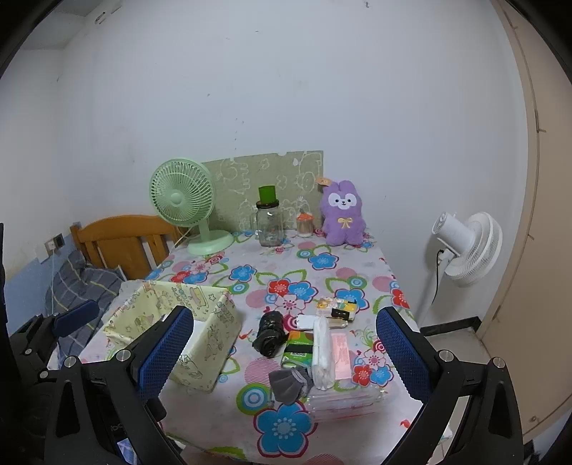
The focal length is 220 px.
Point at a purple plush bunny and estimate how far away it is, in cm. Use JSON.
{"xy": [340, 205], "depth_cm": 66.6}
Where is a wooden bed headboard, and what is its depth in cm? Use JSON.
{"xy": [110, 243], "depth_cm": 93.1}
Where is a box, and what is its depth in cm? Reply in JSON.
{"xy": [197, 368], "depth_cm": 24.5}
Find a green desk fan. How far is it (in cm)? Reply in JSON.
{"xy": [181, 189], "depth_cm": 56.0}
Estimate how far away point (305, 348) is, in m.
0.317
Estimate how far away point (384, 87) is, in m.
0.556
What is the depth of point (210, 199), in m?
0.608
